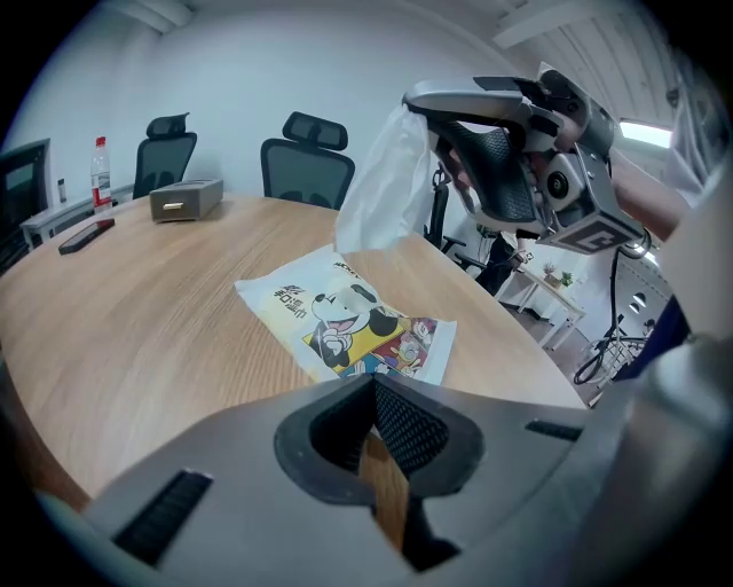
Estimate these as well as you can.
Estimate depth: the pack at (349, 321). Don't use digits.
one hundred fourteen millimetres
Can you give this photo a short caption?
A hand-held gripper lifts a white wipe above a cartoon-printed packet on a round wooden table.
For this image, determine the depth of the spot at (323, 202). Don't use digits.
nine hundred twenty-two millimetres
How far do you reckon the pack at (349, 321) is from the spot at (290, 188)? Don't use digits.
nine hundred seventy-six millimetres
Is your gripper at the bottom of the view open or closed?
Slightly open
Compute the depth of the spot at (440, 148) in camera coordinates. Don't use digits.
one hundred twenty-two millimetres
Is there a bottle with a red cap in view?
Yes, there is.
